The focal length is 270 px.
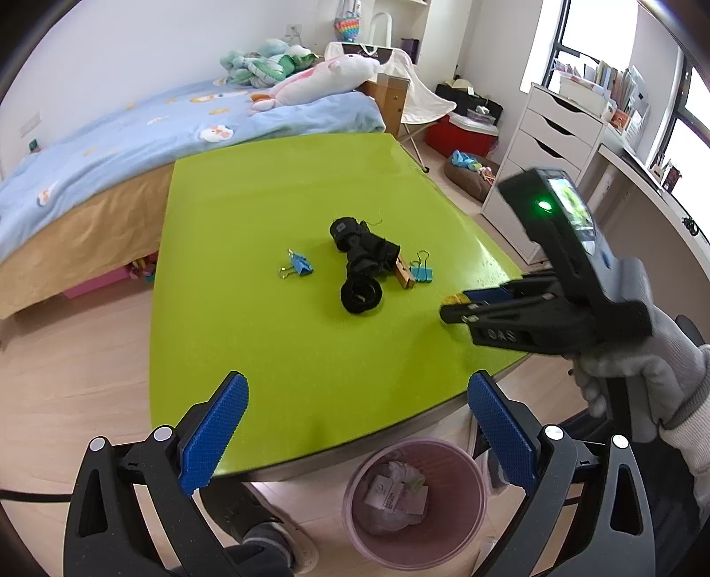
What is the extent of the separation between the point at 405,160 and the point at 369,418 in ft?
1.61

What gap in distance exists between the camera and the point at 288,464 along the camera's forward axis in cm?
17.4

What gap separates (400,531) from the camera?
1.248 feet

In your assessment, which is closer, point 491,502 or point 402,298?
point 402,298

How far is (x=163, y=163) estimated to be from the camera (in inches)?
16.77

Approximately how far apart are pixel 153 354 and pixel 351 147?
506mm

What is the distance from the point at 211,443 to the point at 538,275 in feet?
0.81

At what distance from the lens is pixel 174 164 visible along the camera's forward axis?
0.44 metres

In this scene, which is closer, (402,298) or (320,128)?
(402,298)

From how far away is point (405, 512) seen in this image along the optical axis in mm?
406

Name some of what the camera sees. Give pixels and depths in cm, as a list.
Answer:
- pink plastic wastebasket [471,480]: 32.8 cm

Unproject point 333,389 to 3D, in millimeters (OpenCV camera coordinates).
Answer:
(-19, 70, 208)

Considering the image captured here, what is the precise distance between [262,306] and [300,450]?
13.6 centimetres

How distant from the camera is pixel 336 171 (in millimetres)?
424

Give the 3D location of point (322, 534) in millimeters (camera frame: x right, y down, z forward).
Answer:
(-70, 458, 388)

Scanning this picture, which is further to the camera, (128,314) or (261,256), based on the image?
(128,314)

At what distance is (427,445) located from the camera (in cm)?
35.8

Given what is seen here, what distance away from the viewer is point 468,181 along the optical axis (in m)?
1.22
